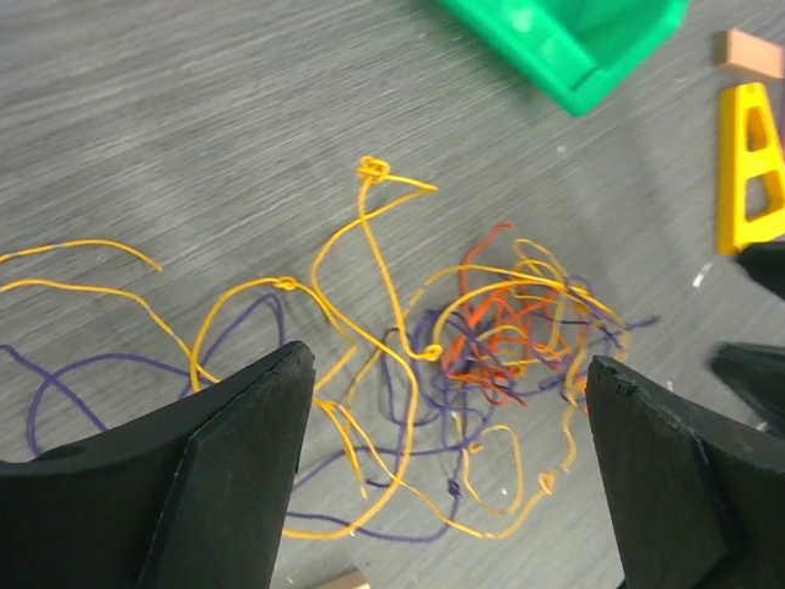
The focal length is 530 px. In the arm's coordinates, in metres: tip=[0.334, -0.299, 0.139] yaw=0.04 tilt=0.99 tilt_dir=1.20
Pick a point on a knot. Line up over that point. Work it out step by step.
Knot: at (373, 168)
Going straight down, the gripper lands at: (318, 335)
Error right in the image ≈ 0.027 m
Error up in the image ≈ 0.083 m
Image right, in the arm's axes = (cos(yaw), sin(yaw)) = (cos(0.04), sin(0.04)) = (0.999, 0.040)
Image up, in the arm's axes = (-sin(yaw), cos(yaw)) = (-0.040, 0.999)
Move = error right * image right + error up * image up = 0.027 * (0.999, 0.040) + 0.083 * (-0.040, 0.999) = (0.024, 0.084) m
Target = tip + move = (0.334, -0.299) + (0.024, 0.084) = (0.358, -0.215) m
Distance to move = sqrt(0.024^2 + 0.084^2) = 0.087 m
Lined up already (within 0.02 m)? 0.087 >= 0.02, so no
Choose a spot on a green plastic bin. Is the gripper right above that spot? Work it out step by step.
Green plastic bin: at (608, 37)
Going straight down, the gripper lands at: (318, 335)
Error right in the image ≈ 0.148 m
Error up in the image ≈ 0.161 m
Image right, in the arm's axes = (cos(yaw), sin(yaw)) = (cos(0.04), sin(0.04)) = (0.999, 0.040)
Image up, in the arm's axes = (-sin(yaw), cos(yaw)) = (-0.040, 0.999)
Move = error right * image right + error up * image up = 0.148 * (0.999, 0.040) + 0.161 * (-0.040, 0.999) = (0.141, 0.167) m
Target = tip + move = (0.334, -0.299) + (0.141, 0.167) = (0.475, -0.132) m
Distance to move = sqrt(0.141^2 + 0.167^2) = 0.219 m
Lined up (within 0.02 m)? 0.219 >= 0.02, so no
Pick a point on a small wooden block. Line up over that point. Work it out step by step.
Small wooden block: at (752, 55)
Going straight down, the gripper lands at: (318, 335)
Error right in the image ≈ 0.338 m
Error up in the image ≈ 0.207 m
Image right, in the arm's axes = (cos(yaw), sin(yaw)) = (cos(0.04), sin(0.04)) = (0.999, 0.040)
Image up, in the arm's axes = (-sin(yaw), cos(yaw)) = (-0.040, 0.999)
Move = error right * image right + error up * image up = 0.338 * (0.999, 0.040) + 0.207 * (-0.040, 0.999) = (0.329, 0.220) m
Target = tip + move = (0.334, -0.299) + (0.329, 0.220) = (0.663, -0.079) m
Distance to move = sqrt(0.329^2 + 0.220^2) = 0.396 m
Lined up already (within 0.02 m)? 0.396 >= 0.02, so no
